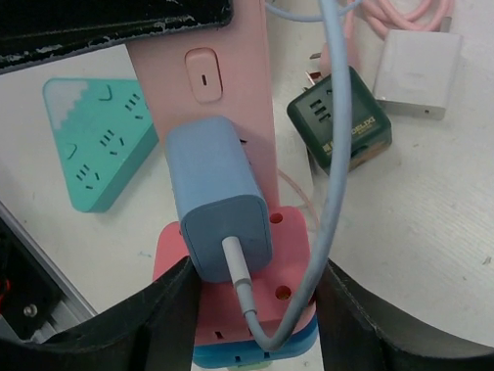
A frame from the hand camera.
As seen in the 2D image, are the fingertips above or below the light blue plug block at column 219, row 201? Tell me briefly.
In the 2D image, the fingertips are below the light blue plug block at column 219, row 201.

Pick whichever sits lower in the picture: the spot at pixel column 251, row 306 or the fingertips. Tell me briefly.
The spot at pixel column 251, row 306 is lower in the picture.

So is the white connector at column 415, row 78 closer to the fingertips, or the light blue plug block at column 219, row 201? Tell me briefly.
The answer is the light blue plug block.

